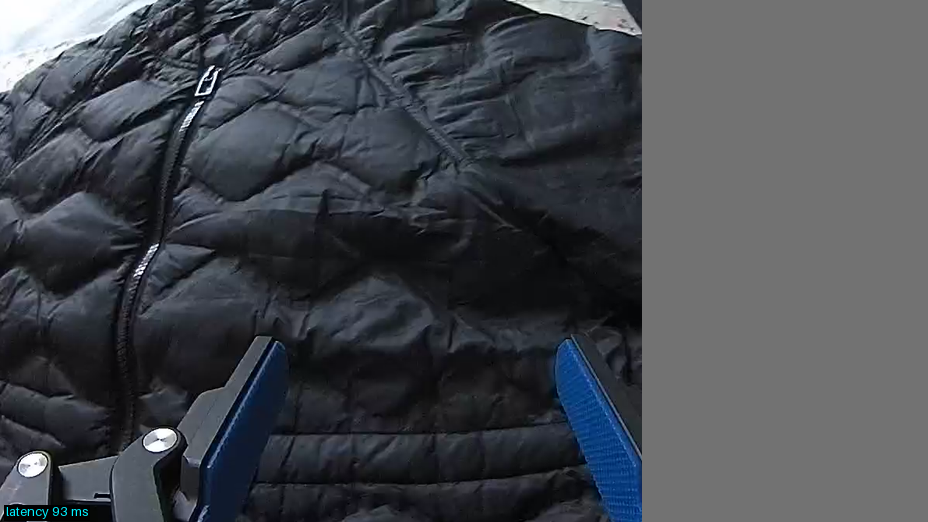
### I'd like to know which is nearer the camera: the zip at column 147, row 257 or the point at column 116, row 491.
point at column 116, row 491

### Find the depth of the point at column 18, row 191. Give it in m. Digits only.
0.314

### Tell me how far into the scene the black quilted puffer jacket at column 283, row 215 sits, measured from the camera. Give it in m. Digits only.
0.239

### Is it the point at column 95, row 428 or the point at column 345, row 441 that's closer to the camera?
point at column 345, row 441

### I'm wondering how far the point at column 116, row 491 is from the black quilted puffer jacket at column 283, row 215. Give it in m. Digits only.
0.181

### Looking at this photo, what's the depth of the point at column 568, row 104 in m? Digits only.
0.234

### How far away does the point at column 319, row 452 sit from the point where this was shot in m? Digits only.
0.209

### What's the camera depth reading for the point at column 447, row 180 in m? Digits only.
0.225

